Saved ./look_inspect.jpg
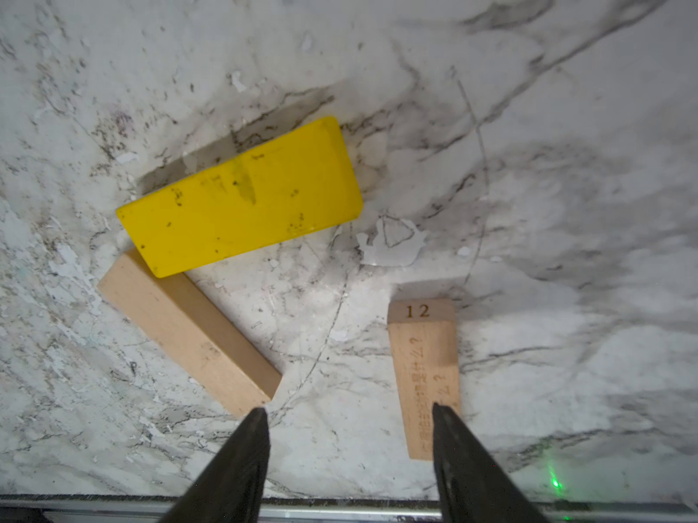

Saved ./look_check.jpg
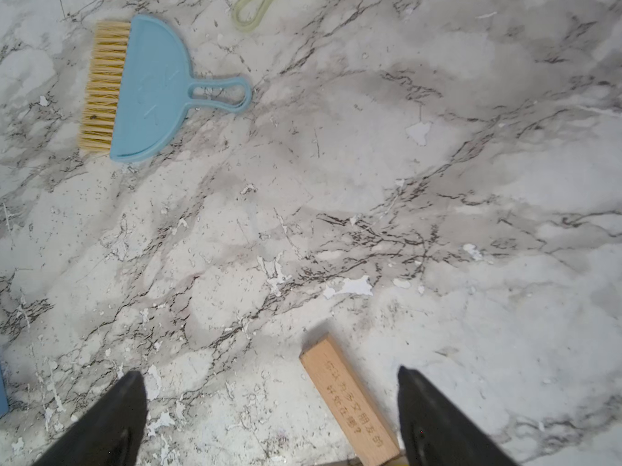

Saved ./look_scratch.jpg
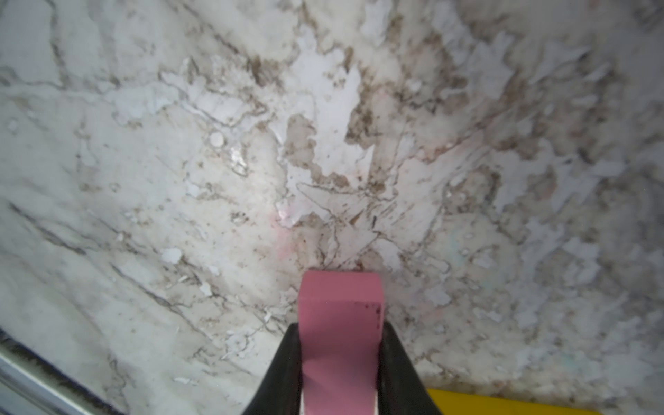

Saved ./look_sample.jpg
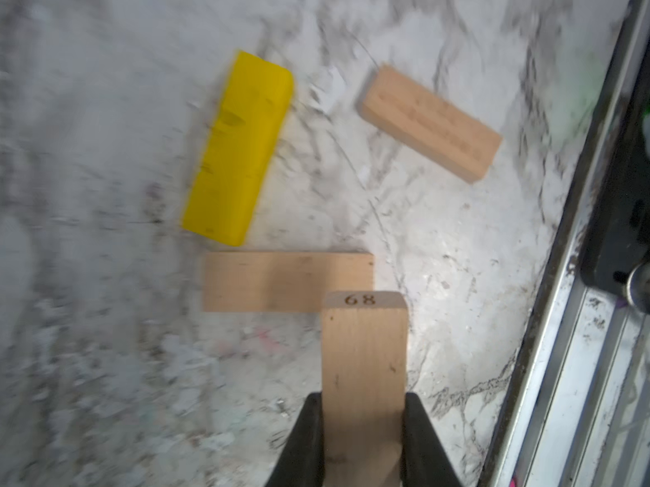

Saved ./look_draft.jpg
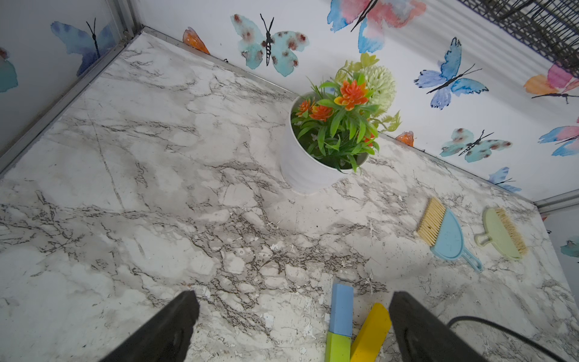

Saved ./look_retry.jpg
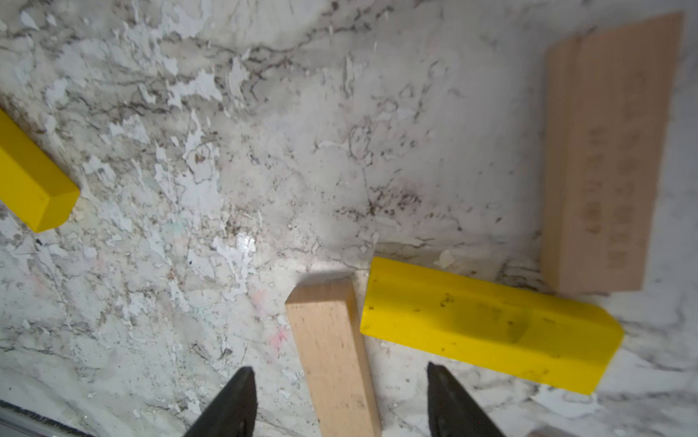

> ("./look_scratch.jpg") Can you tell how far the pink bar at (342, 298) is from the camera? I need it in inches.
3.0 inches
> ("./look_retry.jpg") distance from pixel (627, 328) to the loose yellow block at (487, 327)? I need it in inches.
2.2 inches
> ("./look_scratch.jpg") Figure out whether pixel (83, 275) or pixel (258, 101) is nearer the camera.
pixel (258, 101)
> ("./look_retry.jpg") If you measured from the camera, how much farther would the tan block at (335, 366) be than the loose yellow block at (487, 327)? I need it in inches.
0.8 inches
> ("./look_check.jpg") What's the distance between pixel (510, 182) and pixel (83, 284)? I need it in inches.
13.3 inches
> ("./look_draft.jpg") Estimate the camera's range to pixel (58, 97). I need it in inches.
12.4 inches
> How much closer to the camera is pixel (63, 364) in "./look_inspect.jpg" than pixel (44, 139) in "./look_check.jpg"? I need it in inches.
2.7 inches
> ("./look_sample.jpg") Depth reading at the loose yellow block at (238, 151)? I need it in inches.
5.9 inches
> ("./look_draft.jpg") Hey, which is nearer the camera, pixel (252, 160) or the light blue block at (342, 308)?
the light blue block at (342, 308)
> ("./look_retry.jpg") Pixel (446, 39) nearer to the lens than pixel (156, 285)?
yep
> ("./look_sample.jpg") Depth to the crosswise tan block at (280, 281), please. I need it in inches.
5.9 inches
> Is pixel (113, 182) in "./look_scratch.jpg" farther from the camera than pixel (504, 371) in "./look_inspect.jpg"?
nope
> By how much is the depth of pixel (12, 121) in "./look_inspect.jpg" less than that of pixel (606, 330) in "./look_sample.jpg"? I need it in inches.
1.3 inches
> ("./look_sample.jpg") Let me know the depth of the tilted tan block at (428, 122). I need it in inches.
5.8 inches
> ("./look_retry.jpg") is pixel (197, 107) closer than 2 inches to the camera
nope
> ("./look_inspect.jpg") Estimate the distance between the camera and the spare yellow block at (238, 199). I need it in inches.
3.8 inches
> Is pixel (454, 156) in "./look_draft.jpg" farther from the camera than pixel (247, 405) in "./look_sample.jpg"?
yep
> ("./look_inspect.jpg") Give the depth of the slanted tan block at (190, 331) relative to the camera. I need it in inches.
5.1 inches
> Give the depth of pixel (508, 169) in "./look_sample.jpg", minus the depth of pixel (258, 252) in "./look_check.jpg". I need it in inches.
-3.0 inches
